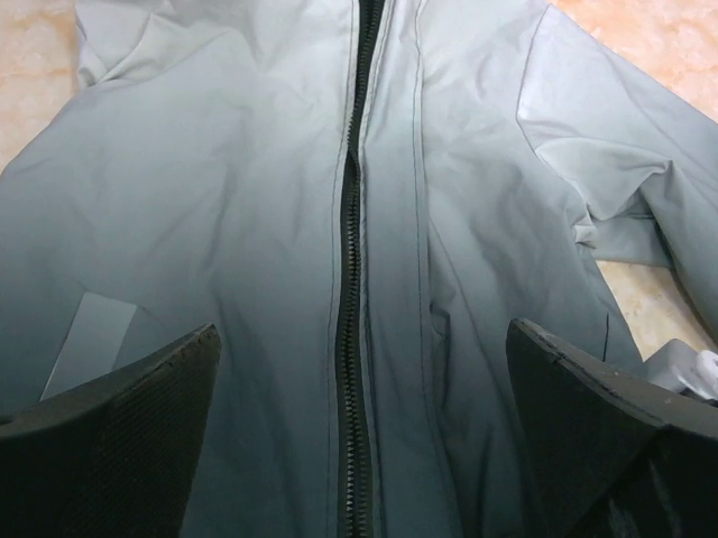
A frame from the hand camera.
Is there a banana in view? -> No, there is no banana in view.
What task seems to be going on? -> The gripper seems to be handling or folding a jacket laid out flat.
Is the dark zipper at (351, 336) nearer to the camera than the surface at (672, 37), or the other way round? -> the dark zipper at (351, 336)
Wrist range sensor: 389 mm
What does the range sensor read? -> The wrist range sensor reads 389 mm.
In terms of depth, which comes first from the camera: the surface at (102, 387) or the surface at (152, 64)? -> the surface at (102, 387)
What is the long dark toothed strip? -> It is the zipper of a grey jacket.
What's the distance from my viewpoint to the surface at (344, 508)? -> 28.7 cm
